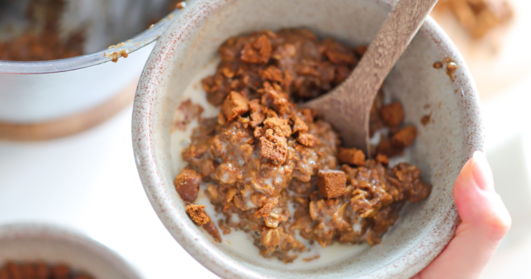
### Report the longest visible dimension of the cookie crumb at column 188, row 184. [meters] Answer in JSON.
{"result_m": 0.014}

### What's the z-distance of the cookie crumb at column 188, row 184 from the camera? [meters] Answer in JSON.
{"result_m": 0.224}

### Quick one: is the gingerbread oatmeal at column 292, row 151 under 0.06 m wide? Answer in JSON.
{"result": false}

